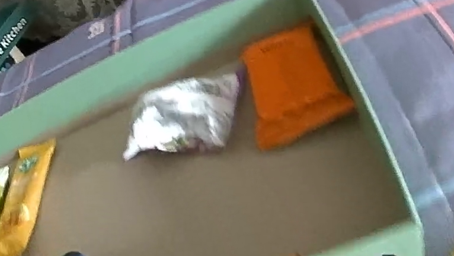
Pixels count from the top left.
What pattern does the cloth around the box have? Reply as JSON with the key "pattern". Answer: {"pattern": "checked"}
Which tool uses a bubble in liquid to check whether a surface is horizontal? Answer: A spirit level
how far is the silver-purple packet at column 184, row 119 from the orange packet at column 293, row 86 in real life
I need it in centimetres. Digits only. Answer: 8.3
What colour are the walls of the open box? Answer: Pale green
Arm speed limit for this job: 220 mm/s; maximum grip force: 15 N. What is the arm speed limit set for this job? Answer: The arm speed limit is 220 mm/s.
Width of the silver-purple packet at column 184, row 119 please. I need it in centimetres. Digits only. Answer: 7.9
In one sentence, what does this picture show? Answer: A shallow open box holding several snack-like packets sits on a checked cloth.
